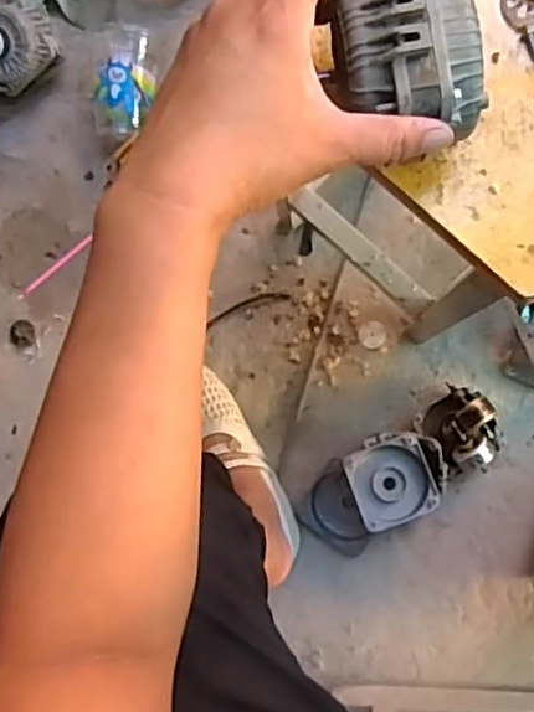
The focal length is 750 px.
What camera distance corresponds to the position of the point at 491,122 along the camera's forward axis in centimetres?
40.9

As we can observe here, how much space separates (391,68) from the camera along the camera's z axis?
33.3 centimetres

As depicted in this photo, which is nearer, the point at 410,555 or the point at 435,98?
the point at 435,98

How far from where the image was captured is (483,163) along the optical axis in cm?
40.8

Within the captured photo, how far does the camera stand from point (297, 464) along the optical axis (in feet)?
2.814

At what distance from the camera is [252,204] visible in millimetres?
319

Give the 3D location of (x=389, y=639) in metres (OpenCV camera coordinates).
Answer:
(0.136, 0.312, 0.831)

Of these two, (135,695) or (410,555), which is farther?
(410,555)

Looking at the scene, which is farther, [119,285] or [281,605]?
[281,605]

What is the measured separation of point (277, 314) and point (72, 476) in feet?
1.868

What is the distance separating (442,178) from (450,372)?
46.3cm

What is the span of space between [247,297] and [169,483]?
56.3cm

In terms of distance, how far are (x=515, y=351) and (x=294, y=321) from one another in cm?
25.1

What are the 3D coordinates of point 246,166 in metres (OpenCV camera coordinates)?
(-0.008, -0.079, 0.311)

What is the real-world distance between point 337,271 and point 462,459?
0.251m

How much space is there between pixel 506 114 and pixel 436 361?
46.0 centimetres

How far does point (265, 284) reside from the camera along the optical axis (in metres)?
0.865

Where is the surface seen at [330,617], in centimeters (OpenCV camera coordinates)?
(7.3, 28.9, 84.0)

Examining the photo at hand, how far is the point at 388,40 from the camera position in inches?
12.90

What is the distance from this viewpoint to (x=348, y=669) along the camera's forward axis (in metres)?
0.833

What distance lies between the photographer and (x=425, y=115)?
33.4 centimetres
